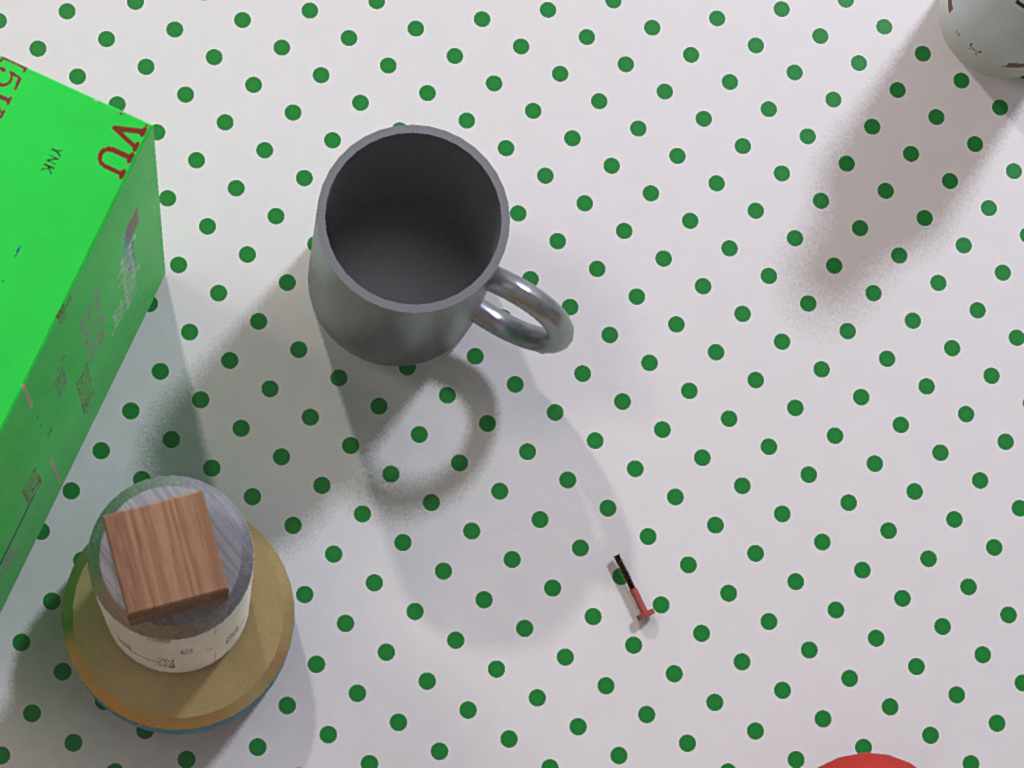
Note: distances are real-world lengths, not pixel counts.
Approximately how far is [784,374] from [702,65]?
5.10 inches

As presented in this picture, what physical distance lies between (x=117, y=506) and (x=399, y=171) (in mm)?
214

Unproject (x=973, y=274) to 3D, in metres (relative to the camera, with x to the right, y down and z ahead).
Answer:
(0.185, -0.044, 1.101)

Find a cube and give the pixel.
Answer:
(166, 558)

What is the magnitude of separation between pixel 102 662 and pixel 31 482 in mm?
83

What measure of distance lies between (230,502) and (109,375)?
6.58 inches

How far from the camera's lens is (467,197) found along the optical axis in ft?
3.391

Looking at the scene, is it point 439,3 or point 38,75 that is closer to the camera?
point 38,75

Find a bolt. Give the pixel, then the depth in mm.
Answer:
[633, 590], 1058 mm

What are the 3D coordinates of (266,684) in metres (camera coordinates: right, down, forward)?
(-0.090, 0.110, 1.010)

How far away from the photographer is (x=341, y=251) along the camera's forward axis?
107.1cm

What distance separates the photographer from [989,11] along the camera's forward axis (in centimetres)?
106.5

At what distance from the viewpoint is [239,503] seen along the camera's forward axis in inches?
41.46

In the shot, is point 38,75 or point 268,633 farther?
point 268,633

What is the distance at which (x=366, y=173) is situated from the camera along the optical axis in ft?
3.365

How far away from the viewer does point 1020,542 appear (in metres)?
1.082

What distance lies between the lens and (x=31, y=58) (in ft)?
3.534

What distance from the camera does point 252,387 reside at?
1062mm

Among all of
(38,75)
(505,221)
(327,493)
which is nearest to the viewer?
(38,75)
